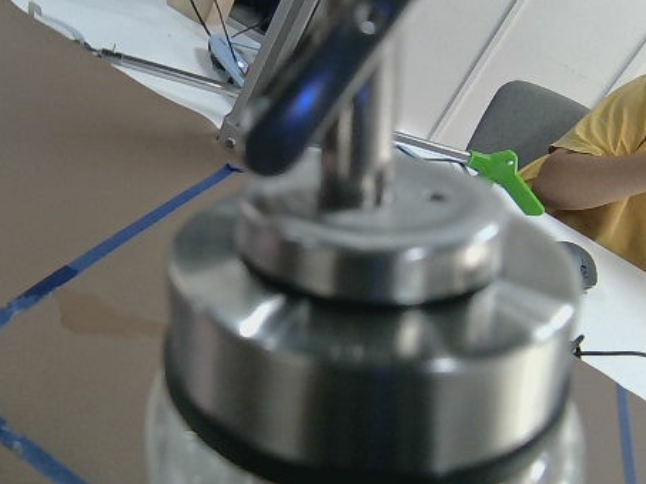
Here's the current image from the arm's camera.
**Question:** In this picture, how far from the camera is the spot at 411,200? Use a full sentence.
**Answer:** The spot at 411,200 appears at a camera distance of 6.9 inches.

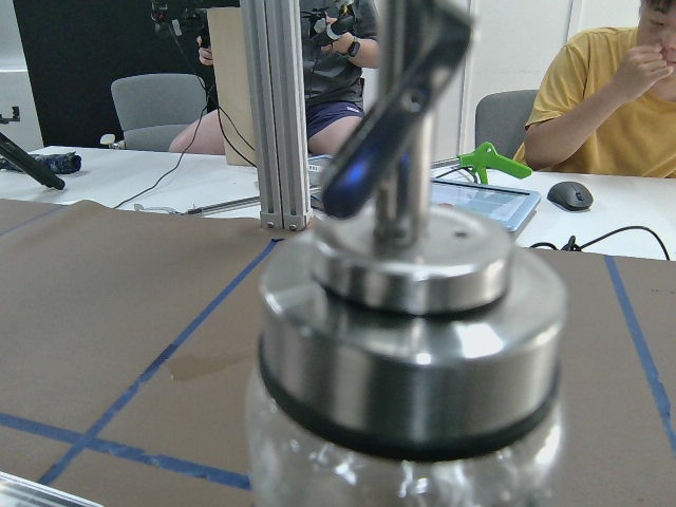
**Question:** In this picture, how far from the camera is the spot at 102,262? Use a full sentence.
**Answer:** The spot at 102,262 appears at a camera distance of 23.8 inches.

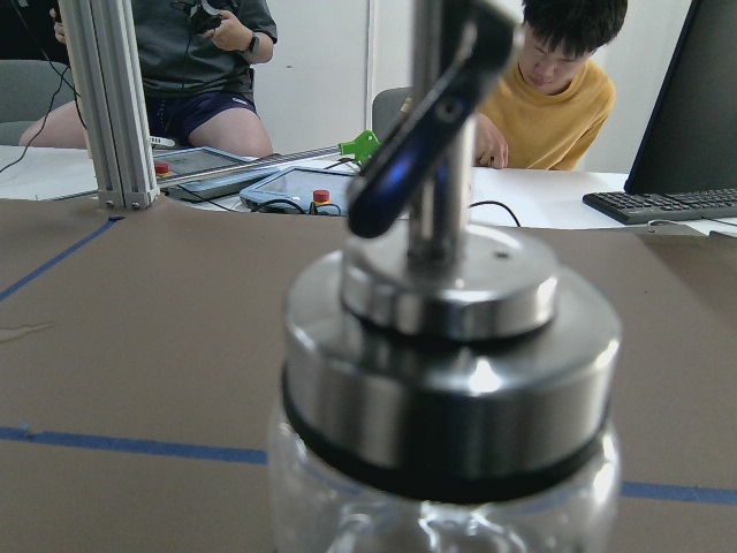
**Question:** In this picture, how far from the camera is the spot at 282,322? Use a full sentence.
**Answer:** The spot at 282,322 appears at a camera distance of 17.2 inches.

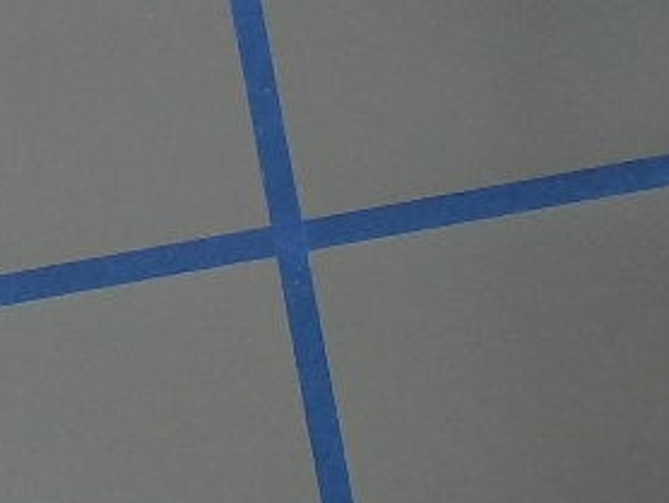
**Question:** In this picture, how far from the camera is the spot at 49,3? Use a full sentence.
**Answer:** The spot at 49,3 appears at a camera distance of 13.9 inches.

